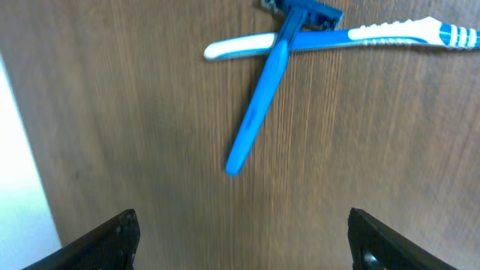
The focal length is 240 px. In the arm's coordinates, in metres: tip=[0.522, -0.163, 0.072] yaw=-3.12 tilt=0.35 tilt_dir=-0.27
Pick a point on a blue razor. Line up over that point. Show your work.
Blue razor: pixel (256, 112)
Going straight down, the gripper lands at: (276, 149)
Gap right in the picture: about -0.010 m
Gap up in the picture: about 0.028 m
Picture right, in the arm's axes = (cos(yaw), sin(yaw)) = (cos(-3.12), sin(-3.12)) = (-1.000, -0.022)
Picture up, in the arm's axes = (-sin(yaw), cos(yaw)) = (0.022, -1.000)
Move = gap right * picture right + gap up * picture up = -0.010 * (-1.000, -0.022) + 0.028 * (0.022, -1.000) = (0.011, -0.028) m
Target = tip + move = (0.522, -0.163) + (0.011, -0.028) = (0.533, -0.191) m
Distance to move = sqrt(0.011^2 + (-0.028)^2) = 0.030 m
Lined up to begin with (within 0.02 m)? 0.030 >= 0.02, so no
